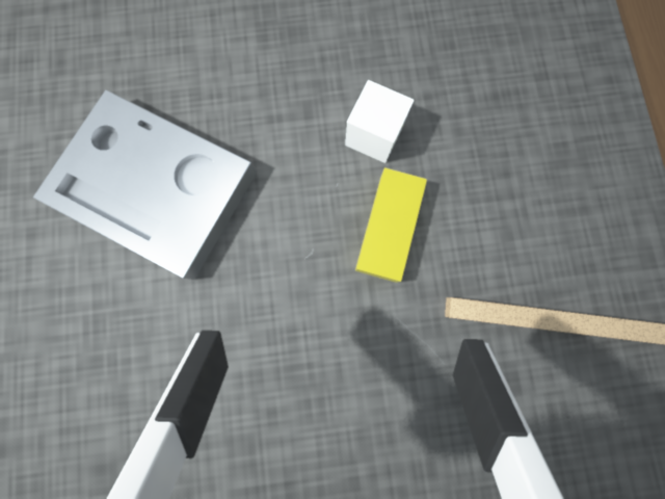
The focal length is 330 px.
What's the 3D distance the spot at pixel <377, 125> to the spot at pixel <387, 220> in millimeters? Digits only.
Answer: 63
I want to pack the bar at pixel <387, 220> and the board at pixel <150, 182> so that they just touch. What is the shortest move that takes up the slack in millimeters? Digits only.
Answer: 90
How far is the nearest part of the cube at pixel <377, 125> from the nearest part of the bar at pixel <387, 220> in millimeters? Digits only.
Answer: 11
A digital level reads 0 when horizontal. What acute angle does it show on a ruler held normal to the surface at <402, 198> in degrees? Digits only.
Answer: 90
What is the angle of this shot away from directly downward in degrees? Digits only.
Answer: 9
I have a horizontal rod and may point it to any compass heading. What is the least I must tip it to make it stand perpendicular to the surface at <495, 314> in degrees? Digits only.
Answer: 90
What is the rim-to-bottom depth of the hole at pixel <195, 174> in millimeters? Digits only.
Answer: 5
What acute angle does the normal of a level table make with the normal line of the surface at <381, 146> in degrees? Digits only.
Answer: 90
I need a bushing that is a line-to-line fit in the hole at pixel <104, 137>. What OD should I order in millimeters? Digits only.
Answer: 19
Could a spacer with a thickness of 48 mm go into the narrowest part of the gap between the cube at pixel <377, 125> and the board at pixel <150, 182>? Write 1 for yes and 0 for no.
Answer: 1
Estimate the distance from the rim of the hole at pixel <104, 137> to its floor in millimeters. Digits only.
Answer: 9
